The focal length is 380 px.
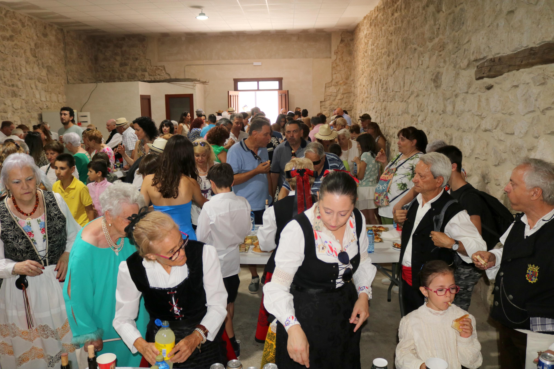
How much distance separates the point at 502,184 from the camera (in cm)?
345

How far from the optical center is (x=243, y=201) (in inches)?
118

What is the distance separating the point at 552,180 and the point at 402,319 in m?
1.04

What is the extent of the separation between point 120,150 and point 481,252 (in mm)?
5463

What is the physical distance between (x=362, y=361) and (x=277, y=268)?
178cm

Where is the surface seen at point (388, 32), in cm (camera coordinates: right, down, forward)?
(235, -320, 799)

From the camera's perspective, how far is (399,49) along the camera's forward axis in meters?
7.15

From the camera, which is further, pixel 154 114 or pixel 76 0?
pixel 154 114

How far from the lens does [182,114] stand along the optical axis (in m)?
9.66

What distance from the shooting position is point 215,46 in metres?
13.4

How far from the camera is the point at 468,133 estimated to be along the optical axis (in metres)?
4.16

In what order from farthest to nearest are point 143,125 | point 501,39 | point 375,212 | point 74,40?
point 74,40 → point 375,212 → point 143,125 → point 501,39

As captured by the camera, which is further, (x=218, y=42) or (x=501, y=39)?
(x=218, y=42)

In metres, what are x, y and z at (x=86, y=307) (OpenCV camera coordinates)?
(-1.00, 0.65, 2.00)

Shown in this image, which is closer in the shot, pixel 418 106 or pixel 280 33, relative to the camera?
pixel 418 106

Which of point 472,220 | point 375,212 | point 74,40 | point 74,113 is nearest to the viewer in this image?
point 472,220

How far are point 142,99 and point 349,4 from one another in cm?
687

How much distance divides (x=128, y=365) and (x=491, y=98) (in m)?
3.75

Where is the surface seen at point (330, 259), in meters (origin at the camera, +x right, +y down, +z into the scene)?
(0.25, 0.35, 1.76)

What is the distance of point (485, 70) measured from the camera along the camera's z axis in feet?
12.1

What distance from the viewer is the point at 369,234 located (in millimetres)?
3143

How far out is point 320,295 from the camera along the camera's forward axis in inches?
71.3

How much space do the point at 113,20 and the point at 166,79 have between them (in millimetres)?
2524
